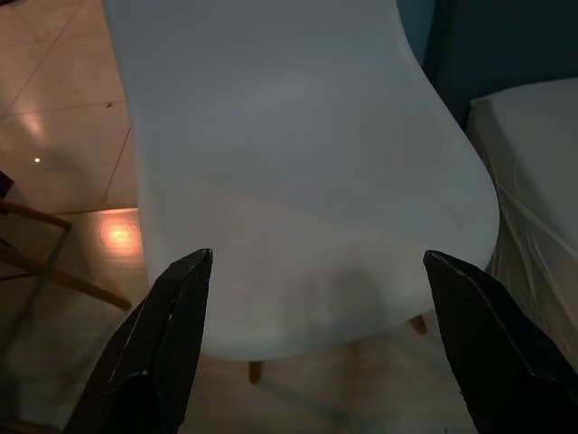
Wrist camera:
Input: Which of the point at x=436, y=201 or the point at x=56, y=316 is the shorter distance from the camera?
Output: point at x=436, y=201
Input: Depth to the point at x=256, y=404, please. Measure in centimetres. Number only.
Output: 77.1
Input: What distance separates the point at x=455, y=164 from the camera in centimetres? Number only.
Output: 42.8
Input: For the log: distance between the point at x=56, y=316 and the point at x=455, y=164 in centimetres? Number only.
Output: 94.8
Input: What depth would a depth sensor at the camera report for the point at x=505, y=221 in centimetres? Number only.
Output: 46.5
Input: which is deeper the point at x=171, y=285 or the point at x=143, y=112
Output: point at x=143, y=112
